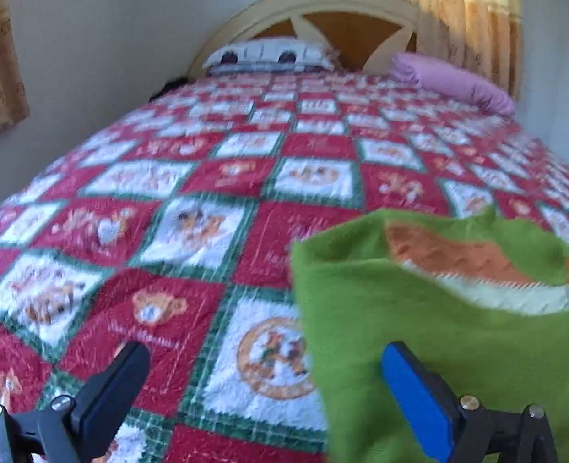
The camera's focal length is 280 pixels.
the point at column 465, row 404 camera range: 6 cm.
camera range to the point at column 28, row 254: 20 cm.
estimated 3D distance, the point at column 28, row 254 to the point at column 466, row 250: 42 cm.
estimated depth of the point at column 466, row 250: 19 cm.
